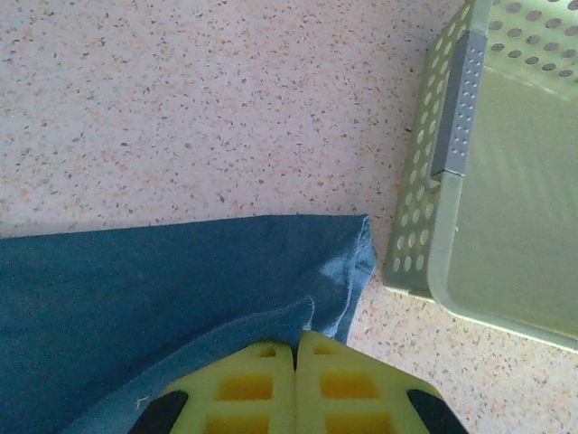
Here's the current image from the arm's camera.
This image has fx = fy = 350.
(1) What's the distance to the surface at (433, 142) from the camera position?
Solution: roughly 21.0 centimetres
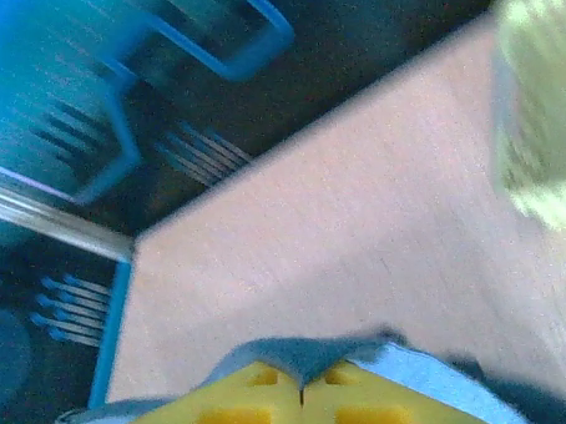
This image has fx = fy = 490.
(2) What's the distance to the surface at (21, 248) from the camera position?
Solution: roughly 95.3 centimetres
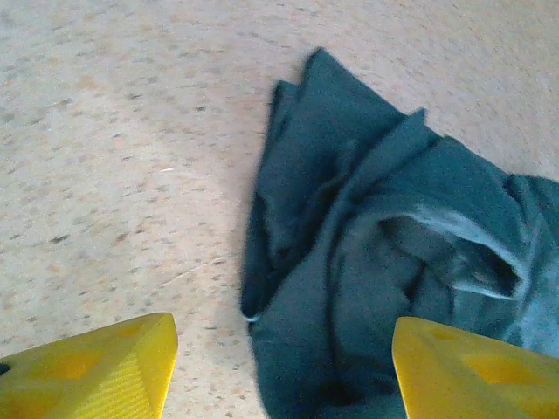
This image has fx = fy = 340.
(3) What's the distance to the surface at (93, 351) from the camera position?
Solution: roughly 7.1 centimetres
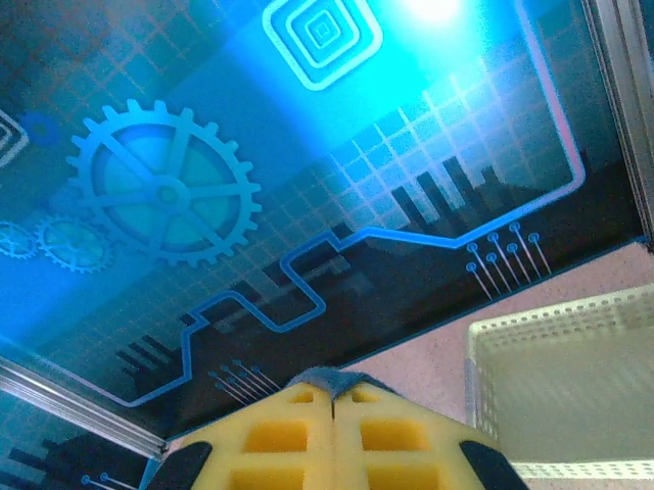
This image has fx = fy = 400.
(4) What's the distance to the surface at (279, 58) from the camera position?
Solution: roughly 49.3 centimetres
